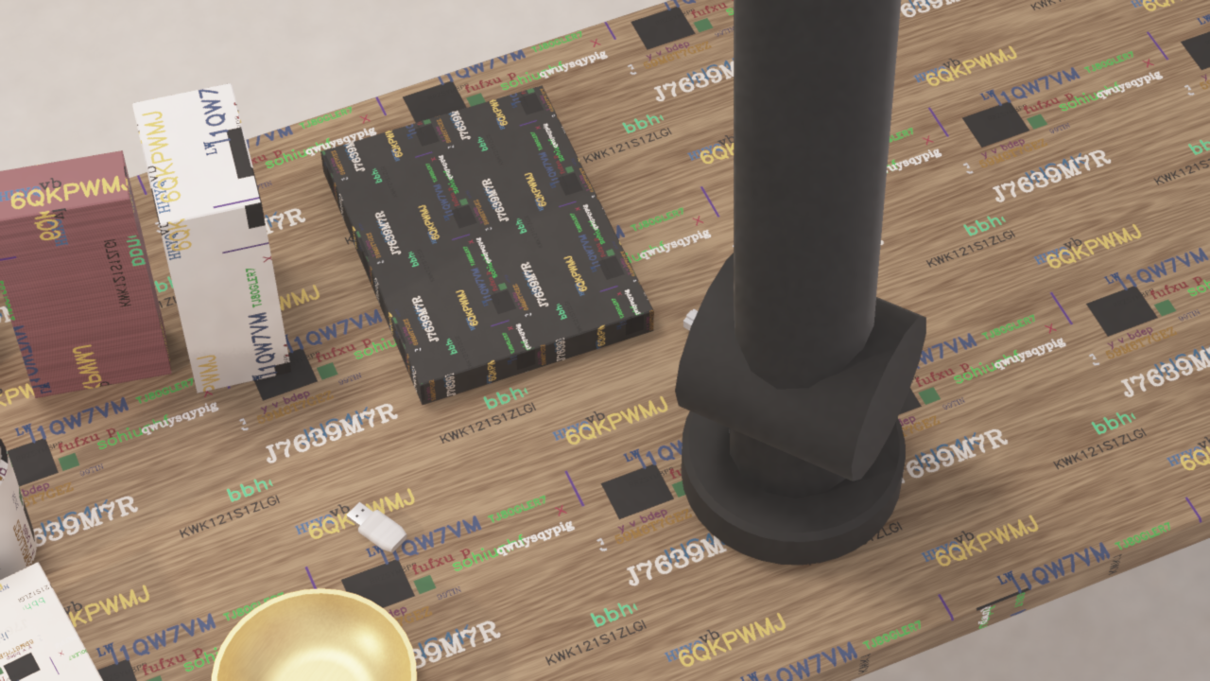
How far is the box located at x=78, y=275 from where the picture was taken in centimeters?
162 cm.
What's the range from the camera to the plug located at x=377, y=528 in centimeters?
165 cm.
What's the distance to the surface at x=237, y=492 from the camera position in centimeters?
167 cm.
